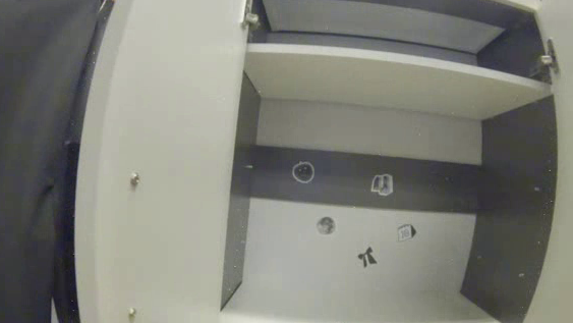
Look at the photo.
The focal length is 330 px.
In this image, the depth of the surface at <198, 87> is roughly 292 mm.
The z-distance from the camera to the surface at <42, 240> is 784 mm.
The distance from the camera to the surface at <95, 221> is 157 mm.
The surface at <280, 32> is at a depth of 709 mm.
